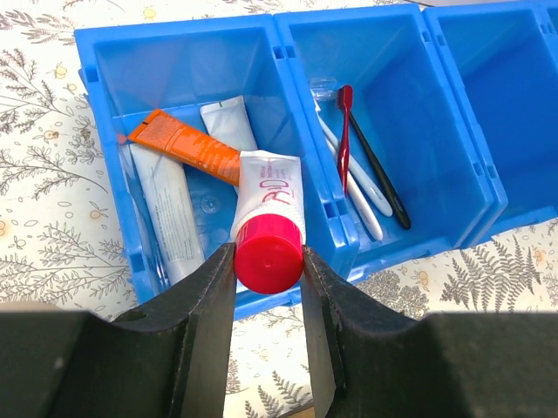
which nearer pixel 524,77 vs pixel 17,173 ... pixel 17,173
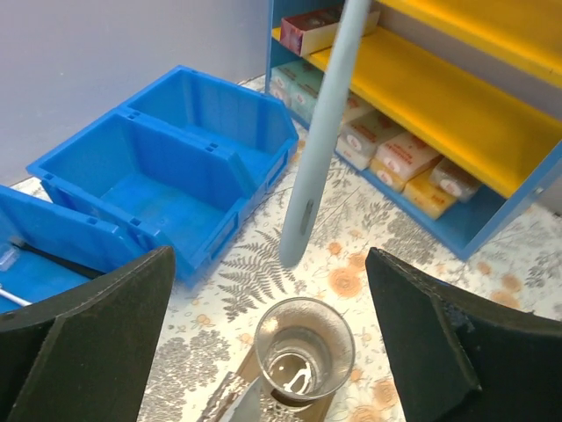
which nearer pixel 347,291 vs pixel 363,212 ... pixel 347,291
